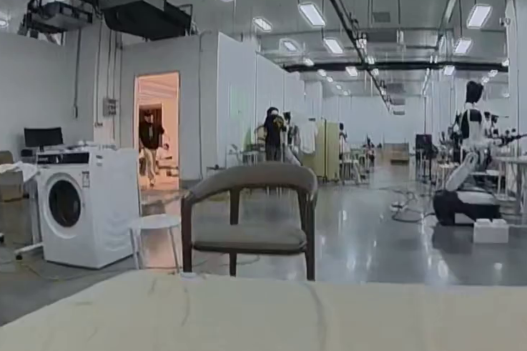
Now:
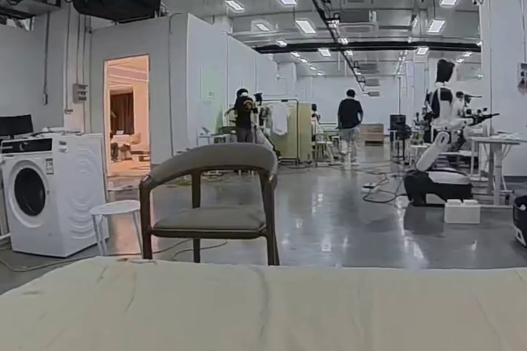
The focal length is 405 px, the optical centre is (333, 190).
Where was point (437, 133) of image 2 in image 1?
[466, 153]
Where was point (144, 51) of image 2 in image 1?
[174, 67]
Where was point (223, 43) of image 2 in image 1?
[252, 62]
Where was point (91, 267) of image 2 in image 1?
[141, 280]
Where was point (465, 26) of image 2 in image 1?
[492, 46]
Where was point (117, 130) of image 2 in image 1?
[145, 145]
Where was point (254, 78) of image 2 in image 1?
[282, 96]
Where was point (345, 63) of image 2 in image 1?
[371, 82]
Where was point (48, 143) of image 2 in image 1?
[85, 156]
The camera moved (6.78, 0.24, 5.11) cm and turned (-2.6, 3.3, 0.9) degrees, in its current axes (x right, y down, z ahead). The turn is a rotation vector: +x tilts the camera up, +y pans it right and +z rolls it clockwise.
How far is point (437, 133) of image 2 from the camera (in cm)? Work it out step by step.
In image 1: (466, 153)
Lens distortion: small
Corrected for the turn = (466, 153) rotated by (2.6, -3.3, -0.9) degrees = (441, 133)
Parallax in x = 441 - 437 = 4 px, too small to triangulate
Estimated depth ~ 410.9 cm
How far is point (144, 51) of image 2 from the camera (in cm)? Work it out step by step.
In image 1: (174, 67)
Lens distortion: too large to triangulate
Estimated depth ~ 688.9 cm
